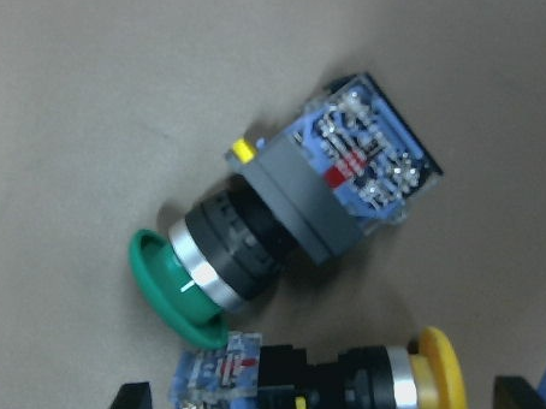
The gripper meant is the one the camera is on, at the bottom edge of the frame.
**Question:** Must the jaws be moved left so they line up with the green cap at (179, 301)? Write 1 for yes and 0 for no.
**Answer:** 1

